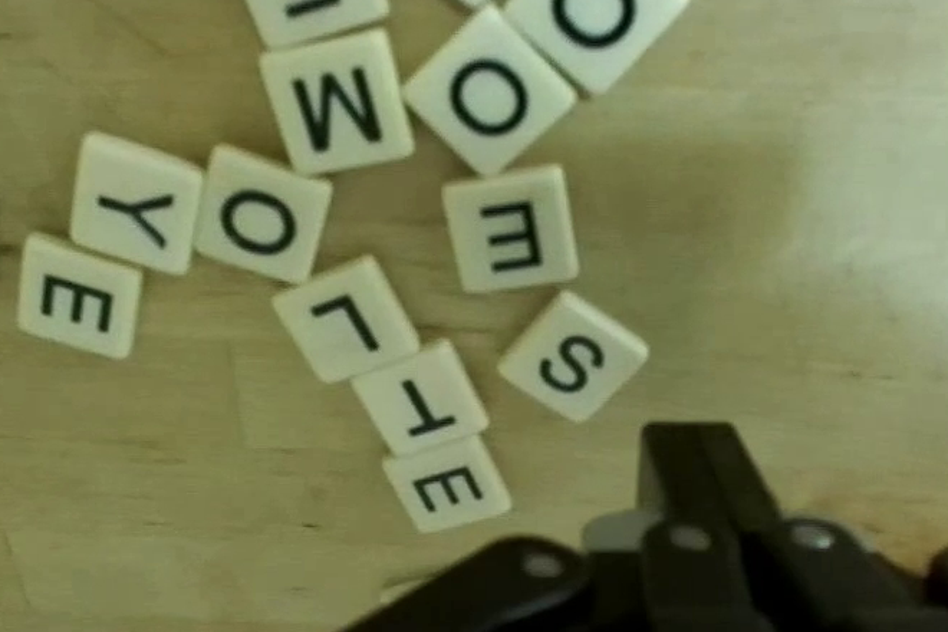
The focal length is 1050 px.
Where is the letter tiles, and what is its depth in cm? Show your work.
Location: (263, 214)
Edge pixels: (203, 197), (321, 234)
Span in pixels = sqrt((321 - 203)^2 + (234 - 197)^2) = 124 px
Actual span ≈ 1.9 cm
Distance from the camera = focal length * actual span / span in pixels = 1050 * 1.9 / 124 = 16.1 cm
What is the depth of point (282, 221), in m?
0.165
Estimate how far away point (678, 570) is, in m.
0.119
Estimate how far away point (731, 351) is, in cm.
17.9
